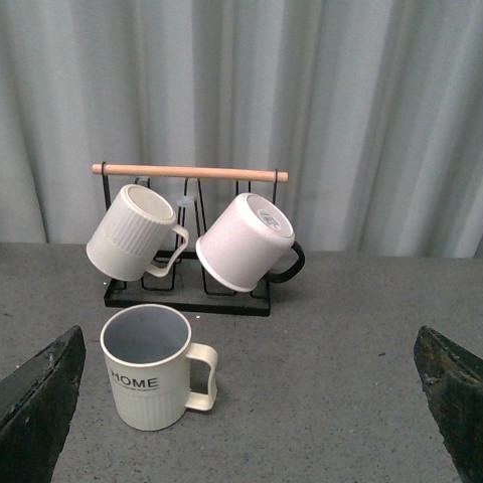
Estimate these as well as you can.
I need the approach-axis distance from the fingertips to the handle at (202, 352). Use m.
approximately 0.193 m

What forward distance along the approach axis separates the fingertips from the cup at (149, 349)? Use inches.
approximately 9.6 in

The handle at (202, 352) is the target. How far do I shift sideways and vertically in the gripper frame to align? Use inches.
left: 0.6 in, down: 7.8 in

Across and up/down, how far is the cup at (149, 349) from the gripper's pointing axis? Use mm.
left: 74 mm, down: 246 mm

